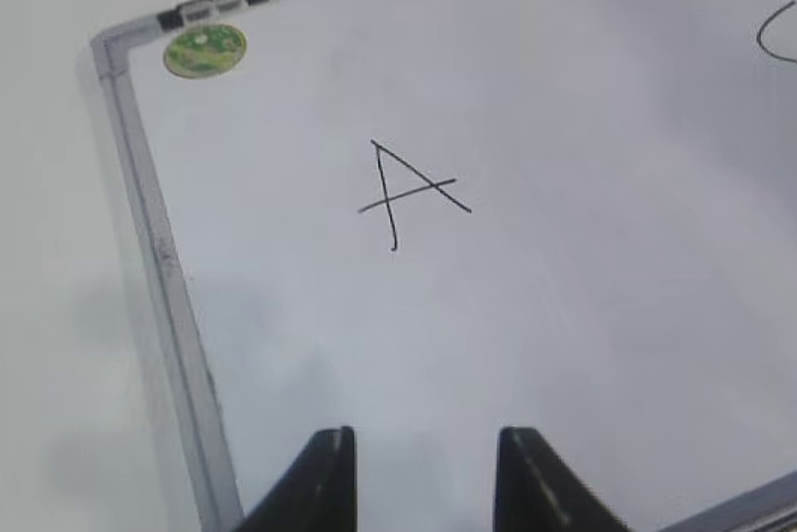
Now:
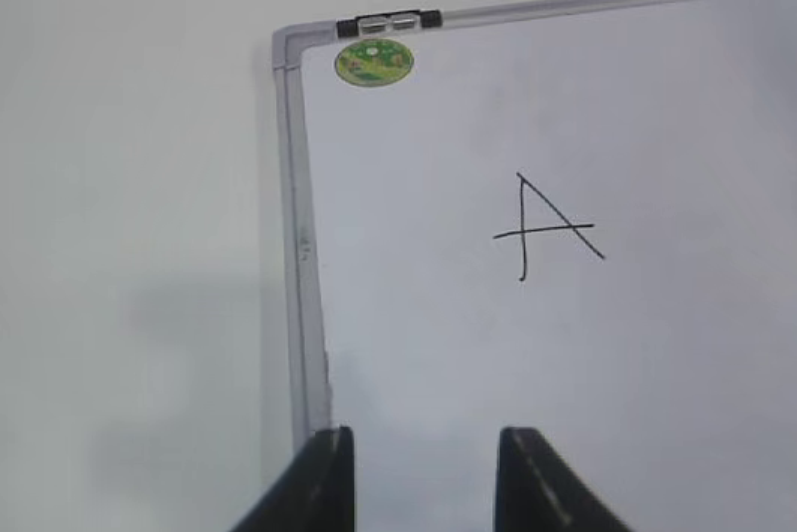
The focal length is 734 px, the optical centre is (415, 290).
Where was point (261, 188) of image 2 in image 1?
[109, 208]
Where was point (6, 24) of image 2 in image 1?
out of view
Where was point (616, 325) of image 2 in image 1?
[492, 275]
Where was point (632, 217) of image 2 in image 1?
[491, 163]
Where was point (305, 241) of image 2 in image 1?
[165, 255]
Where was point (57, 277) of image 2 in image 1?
out of view
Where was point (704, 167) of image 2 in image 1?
[552, 98]
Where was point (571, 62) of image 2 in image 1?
[406, 14]
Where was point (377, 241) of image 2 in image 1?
[241, 239]
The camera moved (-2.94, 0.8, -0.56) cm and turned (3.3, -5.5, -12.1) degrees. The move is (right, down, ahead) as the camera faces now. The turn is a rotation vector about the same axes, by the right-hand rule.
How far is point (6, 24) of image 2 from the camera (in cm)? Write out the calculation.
Match in image 1: out of view, so can't triangulate
Depth by eye ≈ 54.7 cm
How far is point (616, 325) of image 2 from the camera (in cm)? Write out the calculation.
Match in image 1: (492, 275)
Lens distortion: small
Corrected for the turn = (492, 275) rotated by (-3.3, 5.5, 12.1) degrees = (561, 341)
Shift in x = 561 - 616 = -55 px
Pixels from centre = 561 - 415 = 146 px
Depth = (focal length × move right - pixels from centre × move ahead) / shift = (734 × (-2.94) - 146 × (-0.56)) / (-55) = (-2157.96 - (-81.76)) / (-55) = -2076.2 / (-55) = 37.7 cm
